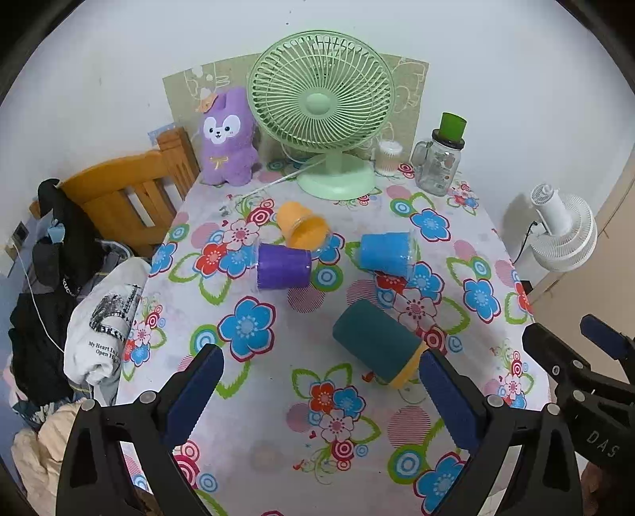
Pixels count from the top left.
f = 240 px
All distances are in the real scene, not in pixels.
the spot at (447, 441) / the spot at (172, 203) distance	0.898 m
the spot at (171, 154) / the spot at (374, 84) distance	0.507 m
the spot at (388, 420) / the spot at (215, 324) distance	0.276 m
